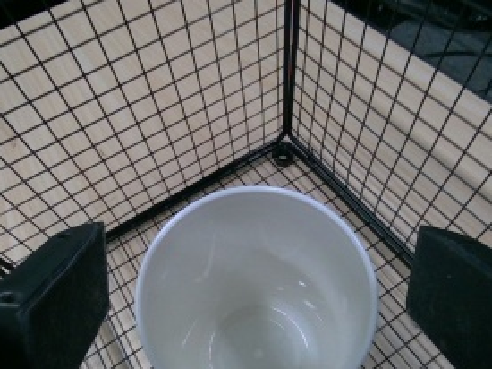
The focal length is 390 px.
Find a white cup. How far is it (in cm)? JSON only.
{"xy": [219, 262], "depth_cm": 16.3}
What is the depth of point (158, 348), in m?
0.118
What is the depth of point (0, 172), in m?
0.303
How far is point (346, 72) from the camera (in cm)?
31.7
